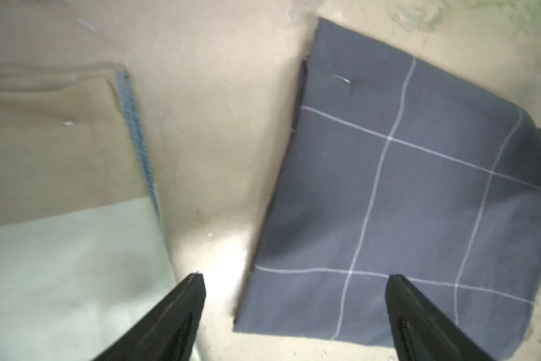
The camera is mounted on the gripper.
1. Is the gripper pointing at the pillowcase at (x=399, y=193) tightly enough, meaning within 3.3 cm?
No
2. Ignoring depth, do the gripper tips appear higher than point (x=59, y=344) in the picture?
Yes
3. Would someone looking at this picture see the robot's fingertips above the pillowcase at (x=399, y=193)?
No
